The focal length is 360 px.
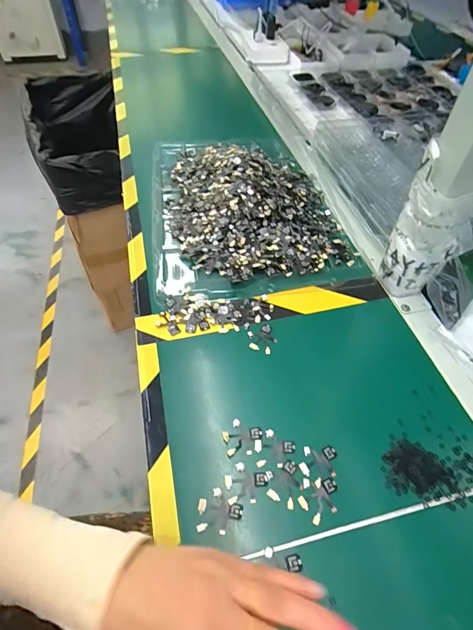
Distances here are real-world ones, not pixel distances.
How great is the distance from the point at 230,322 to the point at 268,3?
0.948m

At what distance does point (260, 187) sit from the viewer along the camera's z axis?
0.527 metres

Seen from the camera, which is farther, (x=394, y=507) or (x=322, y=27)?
(x=322, y=27)

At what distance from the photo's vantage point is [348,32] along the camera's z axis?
0.997m

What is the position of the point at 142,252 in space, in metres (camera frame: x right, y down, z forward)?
(-0.124, -0.082, 0.478)

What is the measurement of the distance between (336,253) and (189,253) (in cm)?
19.5

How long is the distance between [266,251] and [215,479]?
0.282 meters

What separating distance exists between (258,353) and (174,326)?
98 mm

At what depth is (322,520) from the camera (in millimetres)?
287

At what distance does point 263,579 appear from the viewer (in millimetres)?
214

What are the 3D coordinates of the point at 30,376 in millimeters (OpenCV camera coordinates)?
(-702, 211, 1236)

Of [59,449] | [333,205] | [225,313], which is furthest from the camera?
[59,449]

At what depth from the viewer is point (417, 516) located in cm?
29.1

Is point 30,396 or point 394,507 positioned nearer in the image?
point 394,507

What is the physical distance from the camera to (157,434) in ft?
1.079

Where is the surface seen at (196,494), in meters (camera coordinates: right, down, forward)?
(-0.033, 0.148, 0.298)

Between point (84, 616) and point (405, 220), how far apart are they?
1.391 ft

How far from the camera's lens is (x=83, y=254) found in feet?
3.475

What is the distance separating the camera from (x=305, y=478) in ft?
1.003

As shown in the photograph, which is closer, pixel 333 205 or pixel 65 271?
pixel 333 205

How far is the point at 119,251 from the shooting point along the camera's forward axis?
1103 mm

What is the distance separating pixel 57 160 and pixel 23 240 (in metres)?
0.995

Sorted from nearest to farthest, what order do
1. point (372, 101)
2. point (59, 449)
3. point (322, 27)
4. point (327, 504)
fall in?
point (327, 504) < point (372, 101) < point (322, 27) < point (59, 449)
